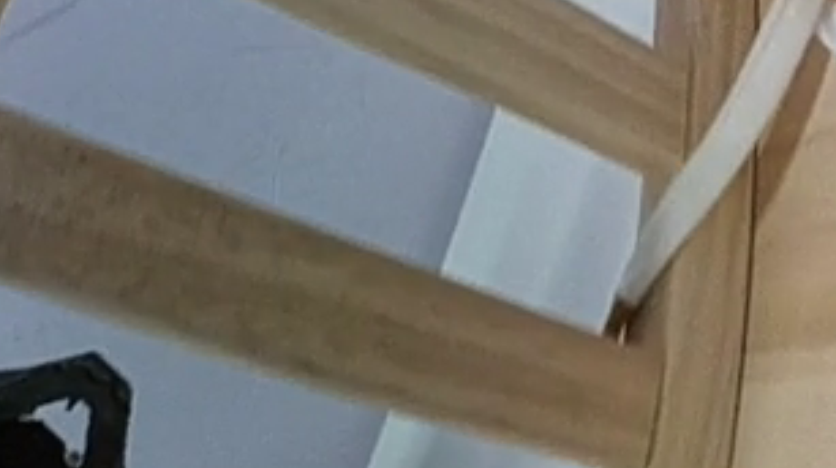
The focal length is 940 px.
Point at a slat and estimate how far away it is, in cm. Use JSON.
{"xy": [34, 205], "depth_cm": 14.4}
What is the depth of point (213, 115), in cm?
56.3
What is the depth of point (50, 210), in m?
0.145
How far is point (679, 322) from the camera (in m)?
0.192
